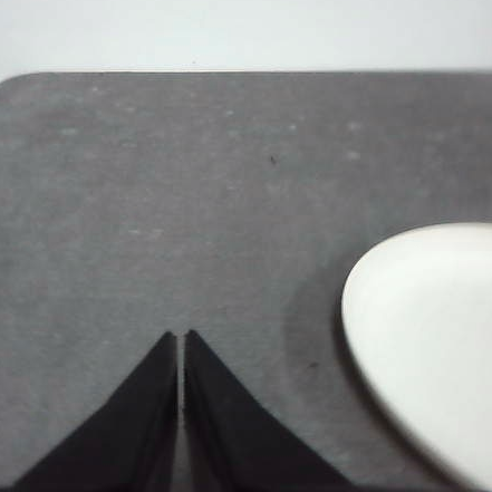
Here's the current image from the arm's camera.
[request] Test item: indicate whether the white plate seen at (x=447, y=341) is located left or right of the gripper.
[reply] right
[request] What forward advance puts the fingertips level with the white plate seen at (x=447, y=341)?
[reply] about 13.5cm
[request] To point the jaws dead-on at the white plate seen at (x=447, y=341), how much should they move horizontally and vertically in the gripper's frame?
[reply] right 14.5cm / down 8.7cm
